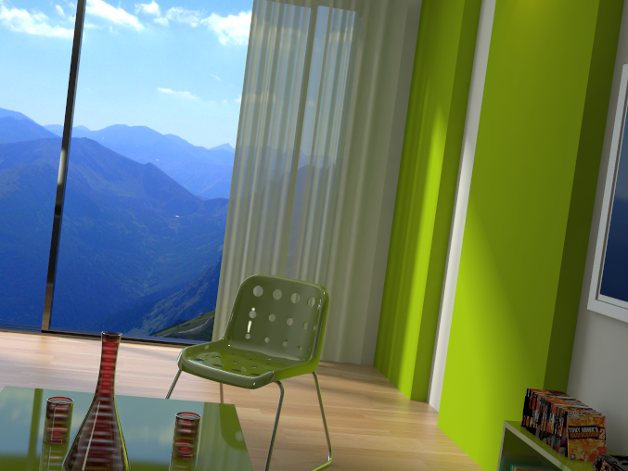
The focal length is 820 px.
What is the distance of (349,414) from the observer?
4373 millimetres

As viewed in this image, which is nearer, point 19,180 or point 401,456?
point 401,456

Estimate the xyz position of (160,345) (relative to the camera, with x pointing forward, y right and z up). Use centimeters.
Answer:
(547, -102, -73)

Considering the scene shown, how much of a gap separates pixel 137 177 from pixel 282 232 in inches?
255

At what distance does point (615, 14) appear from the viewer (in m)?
3.21

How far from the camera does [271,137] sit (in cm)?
540

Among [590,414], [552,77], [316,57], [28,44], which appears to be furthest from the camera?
[28,44]

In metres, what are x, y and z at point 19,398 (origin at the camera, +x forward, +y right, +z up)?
(2.74, -0.98, -0.54)

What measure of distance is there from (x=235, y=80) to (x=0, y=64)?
311 centimetres

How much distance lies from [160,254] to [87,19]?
3347mm

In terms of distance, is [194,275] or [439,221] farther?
[194,275]

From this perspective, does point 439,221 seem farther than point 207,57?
No

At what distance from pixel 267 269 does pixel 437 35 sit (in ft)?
6.09

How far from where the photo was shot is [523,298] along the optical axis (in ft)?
11.6

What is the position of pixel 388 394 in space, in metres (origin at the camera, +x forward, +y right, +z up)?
(4.94, 0.45, -0.95)

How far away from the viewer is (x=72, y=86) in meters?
5.29

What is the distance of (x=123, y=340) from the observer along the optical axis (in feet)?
17.8

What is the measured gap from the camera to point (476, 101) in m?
4.66

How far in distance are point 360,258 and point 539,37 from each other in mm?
2236

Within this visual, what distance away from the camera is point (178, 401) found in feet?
9.67

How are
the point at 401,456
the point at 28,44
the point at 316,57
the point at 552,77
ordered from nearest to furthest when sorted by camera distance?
the point at 552,77 < the point at 401,456 < the point at 316,57 < the point at 28,44

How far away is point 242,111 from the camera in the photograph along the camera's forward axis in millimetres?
5357

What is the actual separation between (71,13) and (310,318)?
884cm
